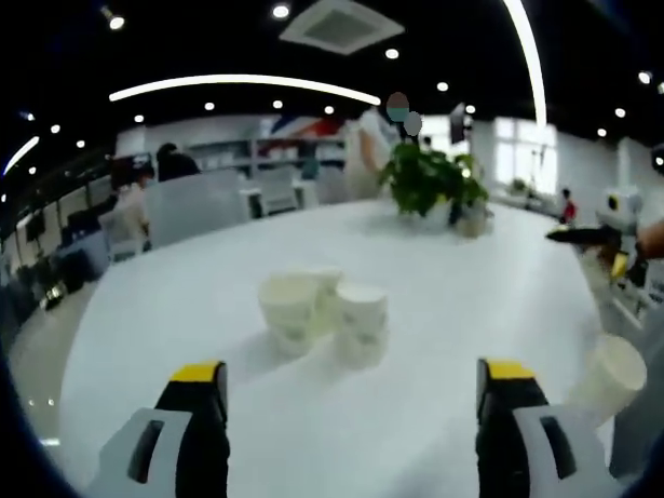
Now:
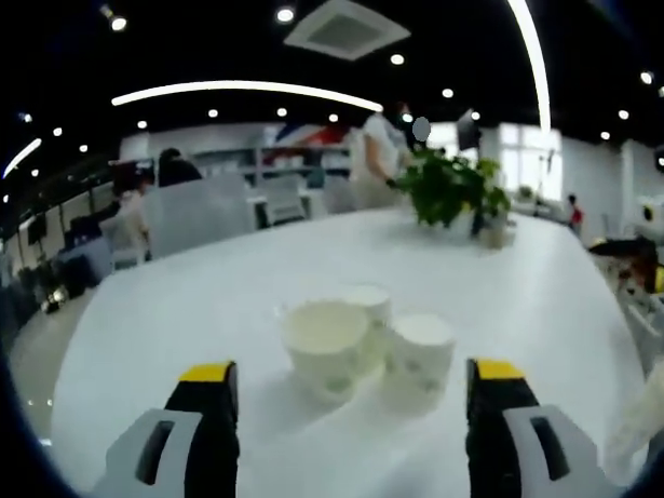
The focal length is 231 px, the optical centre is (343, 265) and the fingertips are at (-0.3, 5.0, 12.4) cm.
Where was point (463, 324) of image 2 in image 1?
[436, 312]
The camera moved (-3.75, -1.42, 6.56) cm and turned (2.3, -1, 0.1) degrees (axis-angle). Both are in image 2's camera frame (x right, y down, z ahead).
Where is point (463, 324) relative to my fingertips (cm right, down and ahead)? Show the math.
Same point in image 1: (436, 312)
Lens distortion: too large to triangulate
Depth by eye ≈ 29.3 cm
Right of the camera ≈ 17.3 cm
Down from the camera ≈ 8.5 cm
Offset = (right, down, depth) - fingertips = (17.3, 8.5, 29.3) - (-0.3, 5.0, 12.4) = (17.6, 3.5, 16.9) cm
Would closing now pinch that exact spot? no
